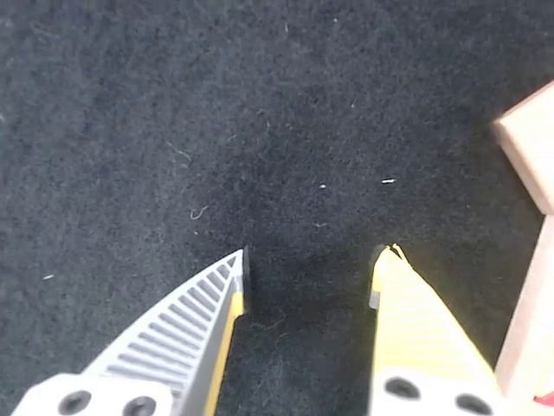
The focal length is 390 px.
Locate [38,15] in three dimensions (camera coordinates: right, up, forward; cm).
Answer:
(-6.5, 5.3, 11.2)

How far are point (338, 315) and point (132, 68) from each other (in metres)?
0.10

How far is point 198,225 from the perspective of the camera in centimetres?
12.2

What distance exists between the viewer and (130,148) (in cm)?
11.8

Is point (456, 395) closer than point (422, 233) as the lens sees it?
Yes

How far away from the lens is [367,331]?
0.13 meters

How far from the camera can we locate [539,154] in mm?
118

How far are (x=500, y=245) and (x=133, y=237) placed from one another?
0.12 metres

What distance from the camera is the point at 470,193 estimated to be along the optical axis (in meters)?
0.12

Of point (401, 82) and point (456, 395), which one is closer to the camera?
point (456, 395)

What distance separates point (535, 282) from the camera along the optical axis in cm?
12.8

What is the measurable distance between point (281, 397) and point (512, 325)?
0.265ft

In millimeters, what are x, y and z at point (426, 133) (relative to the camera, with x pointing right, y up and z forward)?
(49, 21, 121)

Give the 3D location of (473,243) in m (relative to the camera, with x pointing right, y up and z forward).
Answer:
(0.066, -0.013, 0.128)

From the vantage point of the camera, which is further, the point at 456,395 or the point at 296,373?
the point at 296,373

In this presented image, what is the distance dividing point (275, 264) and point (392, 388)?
0.06 metres

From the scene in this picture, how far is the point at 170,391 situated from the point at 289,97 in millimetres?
83

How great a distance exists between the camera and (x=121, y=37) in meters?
0.11

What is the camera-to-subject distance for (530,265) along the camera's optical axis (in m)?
0.13

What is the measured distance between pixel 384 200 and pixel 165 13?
86mm

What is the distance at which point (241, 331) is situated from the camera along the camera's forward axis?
12.8 centimetres
